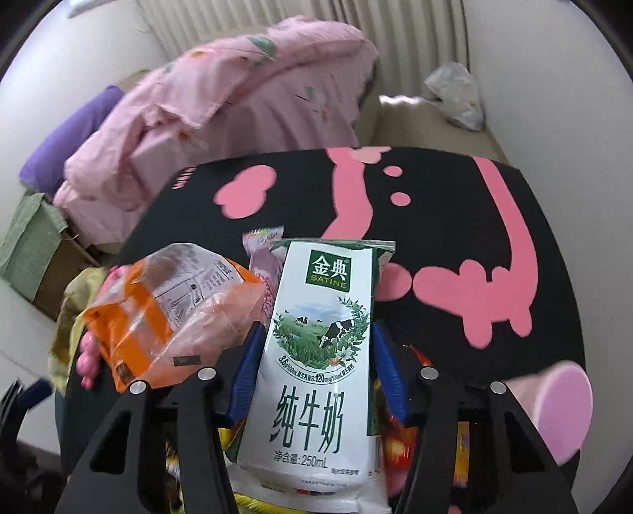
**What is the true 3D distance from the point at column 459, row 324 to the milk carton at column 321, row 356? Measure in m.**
approximately 0.103 metres

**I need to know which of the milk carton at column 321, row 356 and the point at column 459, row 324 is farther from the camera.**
the point at column 459, row 324

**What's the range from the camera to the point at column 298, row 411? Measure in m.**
approximately 0.086 metres

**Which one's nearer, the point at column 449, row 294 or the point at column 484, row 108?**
the point at column 449, row 294

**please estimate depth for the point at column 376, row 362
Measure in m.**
approximately 0.101 metres

